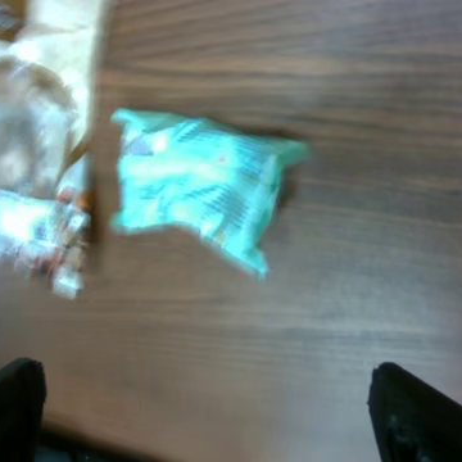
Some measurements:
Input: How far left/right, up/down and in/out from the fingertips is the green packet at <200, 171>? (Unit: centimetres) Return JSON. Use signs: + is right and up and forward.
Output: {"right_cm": -1.0, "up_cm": 0.1, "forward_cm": 16.2}
